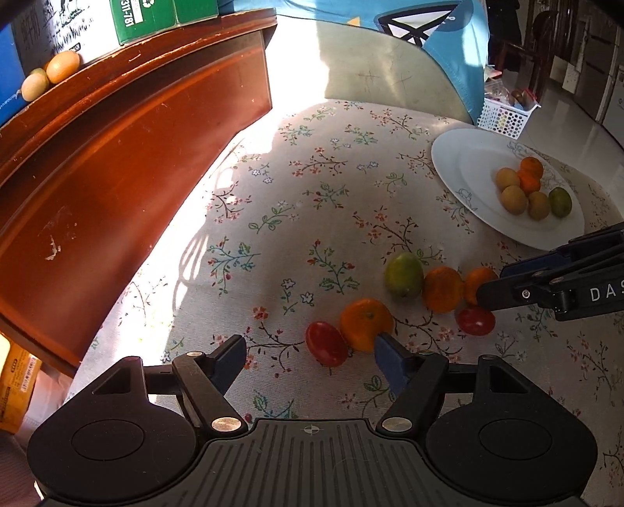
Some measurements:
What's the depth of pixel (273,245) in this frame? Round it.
23 cm
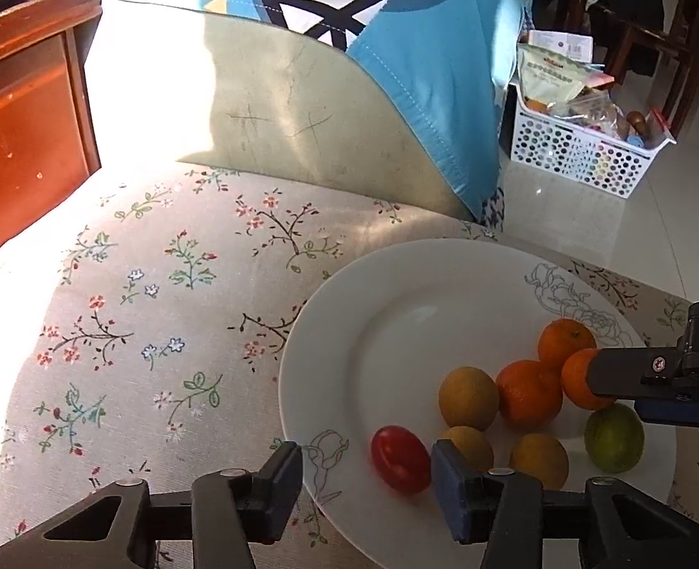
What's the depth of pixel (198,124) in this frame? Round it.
33 cm
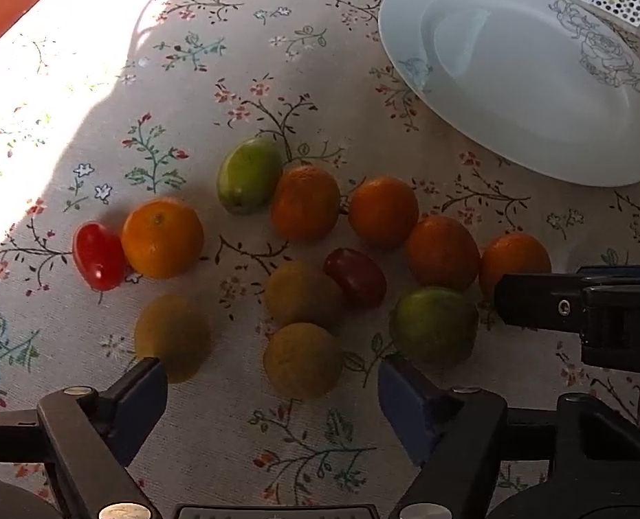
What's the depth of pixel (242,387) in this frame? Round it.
18 cm
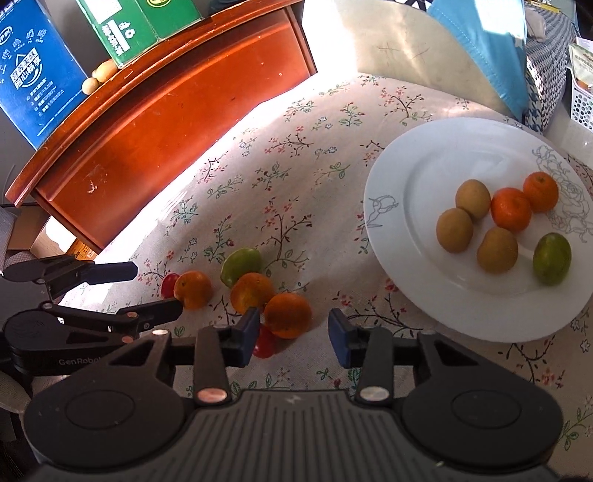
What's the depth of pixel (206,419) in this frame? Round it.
5 cm
